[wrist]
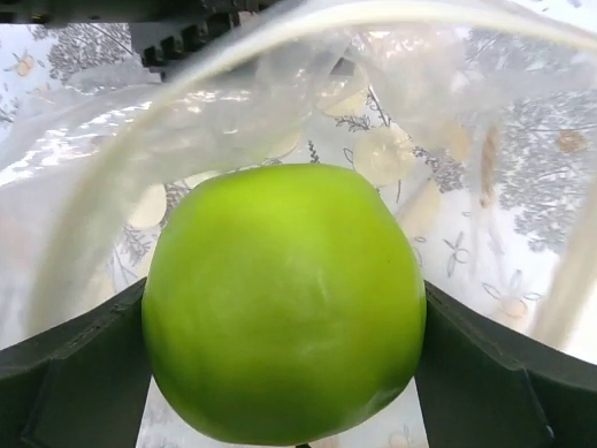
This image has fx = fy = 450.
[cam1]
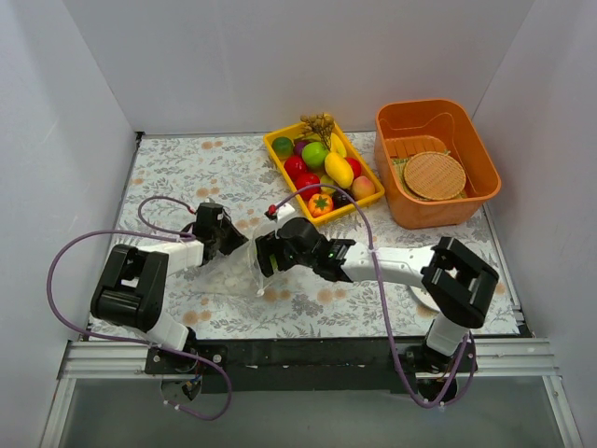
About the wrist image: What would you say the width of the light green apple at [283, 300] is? Just about 2.7 in.
